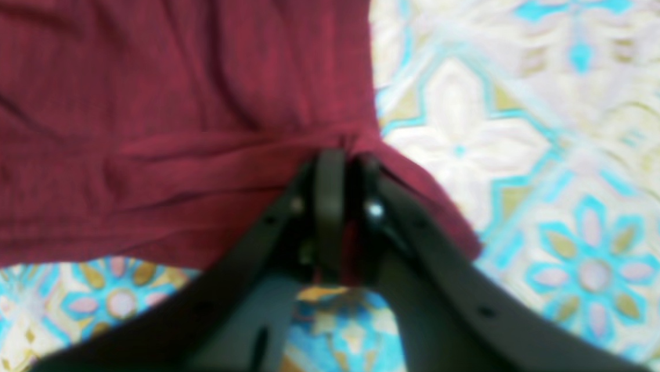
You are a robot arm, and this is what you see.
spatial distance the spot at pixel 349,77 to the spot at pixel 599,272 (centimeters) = 15.5
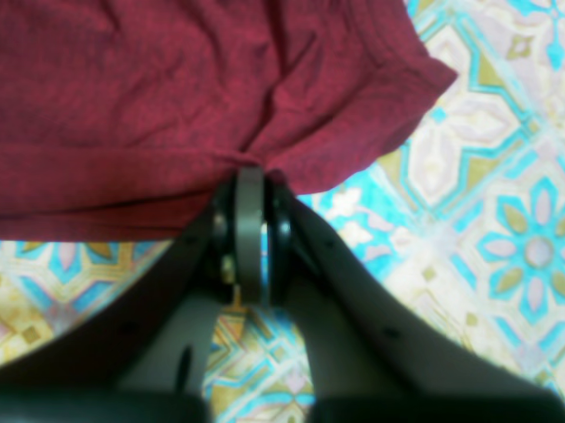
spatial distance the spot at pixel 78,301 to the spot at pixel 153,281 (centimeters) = 11.0
